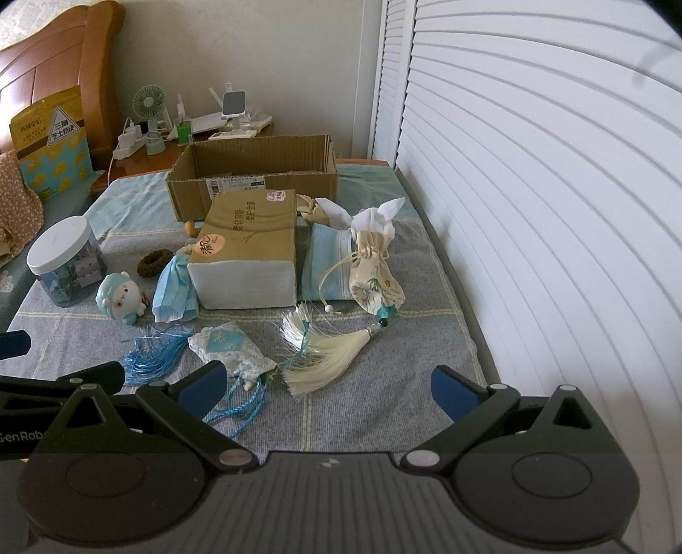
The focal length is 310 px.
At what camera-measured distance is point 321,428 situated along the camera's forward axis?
0.723 feet

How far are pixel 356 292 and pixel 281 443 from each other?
143mm

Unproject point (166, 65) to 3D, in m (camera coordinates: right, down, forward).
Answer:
(-0.547, -0.761, 0.756)

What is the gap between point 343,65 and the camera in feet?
2.747

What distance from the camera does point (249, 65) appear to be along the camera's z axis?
813mm

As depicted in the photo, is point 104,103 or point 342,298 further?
point 104,103

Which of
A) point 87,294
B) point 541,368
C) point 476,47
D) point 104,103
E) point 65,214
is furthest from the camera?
point 104,103

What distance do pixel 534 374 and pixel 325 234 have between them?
23.7cm

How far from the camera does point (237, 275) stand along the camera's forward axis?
0.269m

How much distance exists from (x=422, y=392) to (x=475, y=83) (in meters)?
0.320

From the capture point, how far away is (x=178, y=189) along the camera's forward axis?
1.194ft

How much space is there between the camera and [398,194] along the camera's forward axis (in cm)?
47.4

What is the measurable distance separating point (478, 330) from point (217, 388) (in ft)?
0.884

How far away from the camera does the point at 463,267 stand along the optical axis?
0.341 meters

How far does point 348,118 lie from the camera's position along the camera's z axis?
3.200ft

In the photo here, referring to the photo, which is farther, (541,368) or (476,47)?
(476,47)

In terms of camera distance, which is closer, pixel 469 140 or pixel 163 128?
pixel 469 140

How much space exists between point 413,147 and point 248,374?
1.481 feet

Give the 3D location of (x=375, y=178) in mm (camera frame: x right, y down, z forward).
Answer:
(76, -191, 506)

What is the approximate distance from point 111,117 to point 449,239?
3.411 ft

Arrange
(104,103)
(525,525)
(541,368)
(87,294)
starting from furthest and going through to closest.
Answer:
(104,103), (87,294), (541,368), (525,525)

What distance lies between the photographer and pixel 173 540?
1.25 inches

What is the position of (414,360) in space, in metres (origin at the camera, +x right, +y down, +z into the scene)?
(0.073, 0.058, 0.264)
